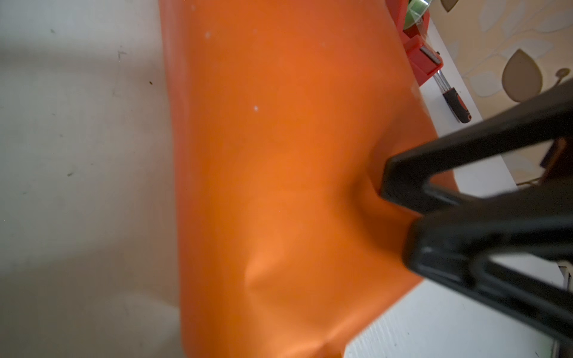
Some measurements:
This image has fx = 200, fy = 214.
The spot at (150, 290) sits 9.5 cm from the camera.
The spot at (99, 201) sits 9.4 cm from the camera.
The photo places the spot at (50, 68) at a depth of 9.9 cm.
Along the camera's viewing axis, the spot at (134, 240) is 9.7 cm out.
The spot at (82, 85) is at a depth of 10.3 cm.
